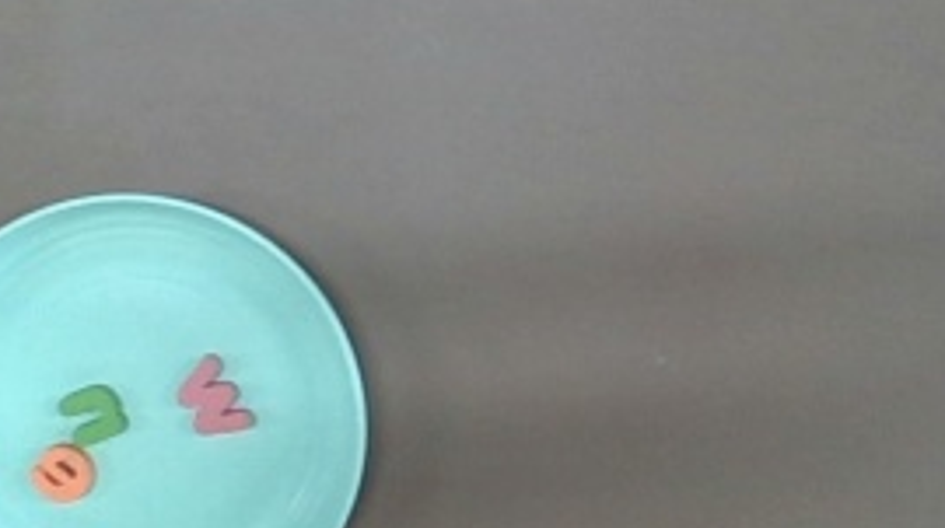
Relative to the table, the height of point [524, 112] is 0 mm.
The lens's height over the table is 576 mm.
